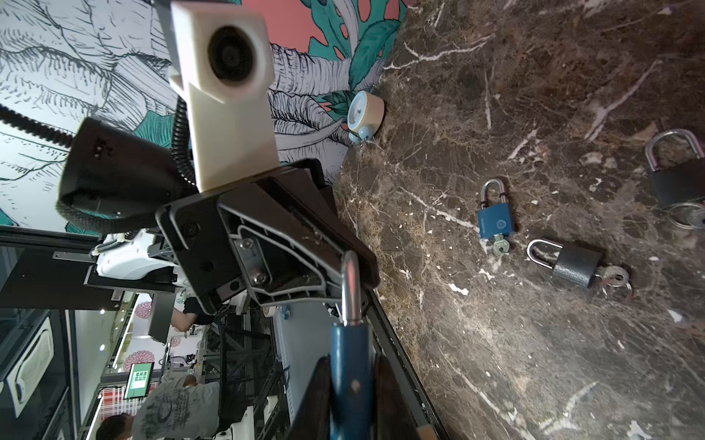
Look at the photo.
> Is the measured width of the black padlock at (x=574, y=268) below 10 mm? (Y/N)
N
> The location of the steel shackle at (x=539, y=240): how do I move the blue padlock at (x=495, y=220) there, using the camera's left/right, up/down and forward/back?
26 mm right, then 20 mm down, then 35 mm back
